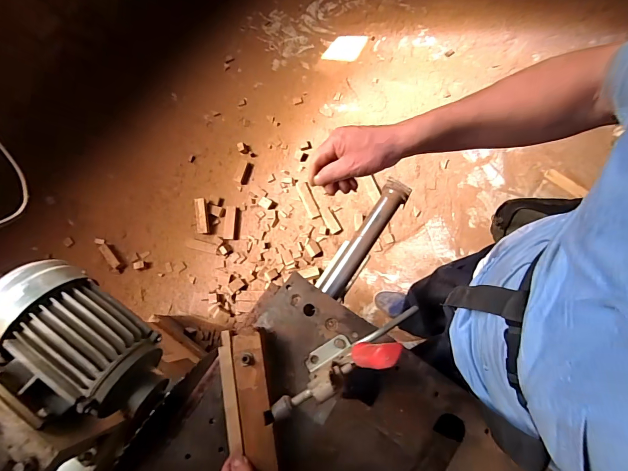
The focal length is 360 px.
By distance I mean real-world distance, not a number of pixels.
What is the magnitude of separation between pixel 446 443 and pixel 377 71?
4.792 feet

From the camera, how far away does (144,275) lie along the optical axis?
4.386 feet

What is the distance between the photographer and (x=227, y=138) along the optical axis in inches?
57.86

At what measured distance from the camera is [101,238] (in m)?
1.358

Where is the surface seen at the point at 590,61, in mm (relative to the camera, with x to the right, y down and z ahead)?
(282, -178, 366)

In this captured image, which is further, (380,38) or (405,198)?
(380,38)

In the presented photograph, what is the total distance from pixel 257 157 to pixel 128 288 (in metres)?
0.696

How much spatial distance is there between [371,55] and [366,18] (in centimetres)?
19.8

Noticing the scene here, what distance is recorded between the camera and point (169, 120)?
1.496 m

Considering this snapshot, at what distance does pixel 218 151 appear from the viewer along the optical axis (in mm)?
1460

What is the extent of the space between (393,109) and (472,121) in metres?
1.162

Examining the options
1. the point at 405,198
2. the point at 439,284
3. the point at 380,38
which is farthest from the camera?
the point at 380,38

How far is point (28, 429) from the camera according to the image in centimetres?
49.3

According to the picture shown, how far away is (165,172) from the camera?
1452mm

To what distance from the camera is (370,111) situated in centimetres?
150.6

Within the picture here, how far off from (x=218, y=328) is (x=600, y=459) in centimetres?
120.2

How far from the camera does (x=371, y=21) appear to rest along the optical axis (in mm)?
1618

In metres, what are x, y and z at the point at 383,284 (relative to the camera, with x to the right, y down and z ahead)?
(0.257, 0.181, 1.336)

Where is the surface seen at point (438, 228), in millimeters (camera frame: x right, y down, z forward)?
(482, -26, 1388)

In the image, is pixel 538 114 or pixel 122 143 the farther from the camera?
pixel 122 143

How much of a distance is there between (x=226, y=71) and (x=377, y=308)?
1.180 metres

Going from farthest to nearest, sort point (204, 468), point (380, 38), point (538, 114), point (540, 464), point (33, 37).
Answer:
point (380, 38)
point (33, 37)
point (204, 468)
point (538, 114)
point (540, 464)
